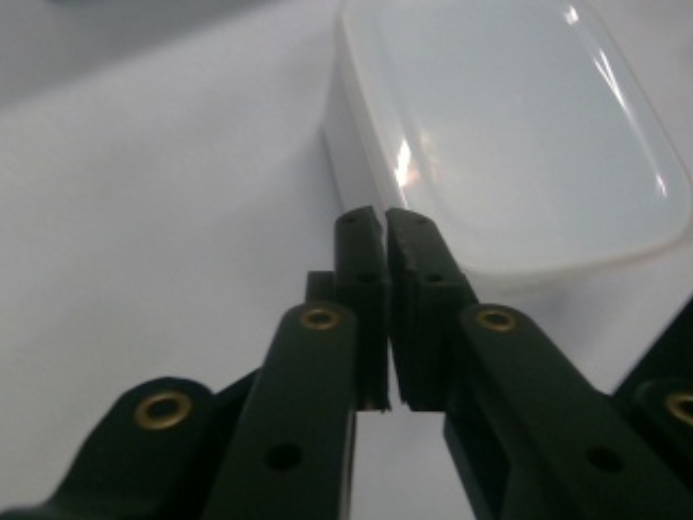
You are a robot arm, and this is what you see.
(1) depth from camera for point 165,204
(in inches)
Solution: 7.4
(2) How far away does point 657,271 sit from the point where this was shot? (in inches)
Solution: 9.0
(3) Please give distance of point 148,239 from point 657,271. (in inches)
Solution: 9.2
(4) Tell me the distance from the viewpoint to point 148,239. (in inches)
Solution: 7.1
